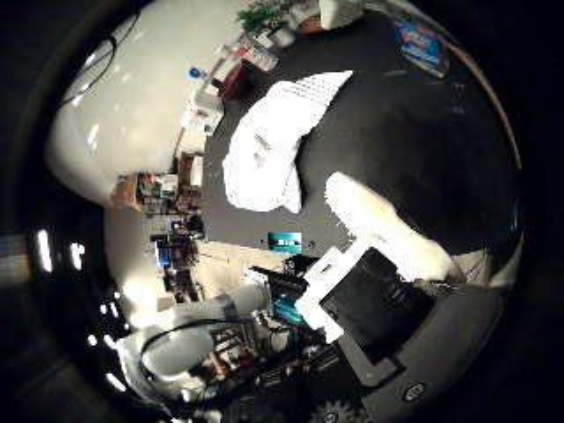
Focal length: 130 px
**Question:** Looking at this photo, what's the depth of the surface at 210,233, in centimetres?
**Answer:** Around 58.5 centimetres

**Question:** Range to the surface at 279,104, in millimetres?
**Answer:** Around 254 millimetres

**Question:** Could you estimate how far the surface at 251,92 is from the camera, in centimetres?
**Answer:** Around 41.5 centimetres

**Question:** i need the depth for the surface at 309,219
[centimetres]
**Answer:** Around 24.7 centimetres

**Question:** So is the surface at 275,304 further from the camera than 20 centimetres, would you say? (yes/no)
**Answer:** Yes

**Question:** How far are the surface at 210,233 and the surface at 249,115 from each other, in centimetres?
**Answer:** Around 52.4 centimetres

